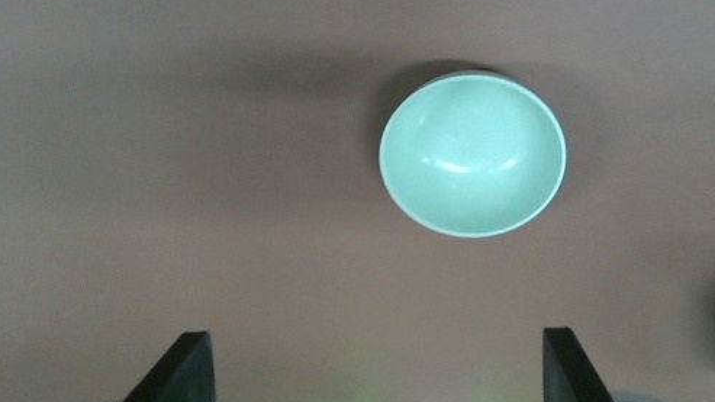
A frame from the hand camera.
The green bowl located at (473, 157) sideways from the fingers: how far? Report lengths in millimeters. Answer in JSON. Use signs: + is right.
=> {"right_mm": 60}
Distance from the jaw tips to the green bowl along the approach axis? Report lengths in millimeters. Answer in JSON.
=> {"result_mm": 298}
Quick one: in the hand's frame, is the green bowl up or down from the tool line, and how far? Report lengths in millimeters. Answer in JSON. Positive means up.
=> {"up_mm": 4}
